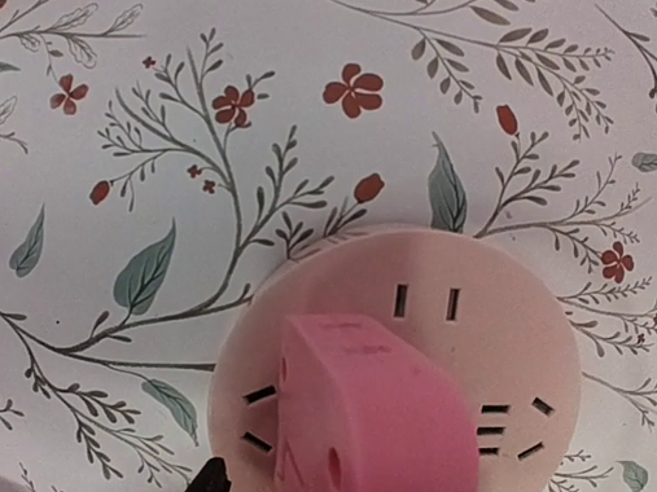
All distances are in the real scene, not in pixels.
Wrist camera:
What is the Euclidean distance between pixel <36, 114> and pixel <626, 210>?
20 centimetres
What is the Euclidean distance between pixel <153, 468> and pixel <509, 247>?
14 centimetres
What is the Euclidean distance between pixel <86, 34> and pixel <480, 381>?
16 centimetres
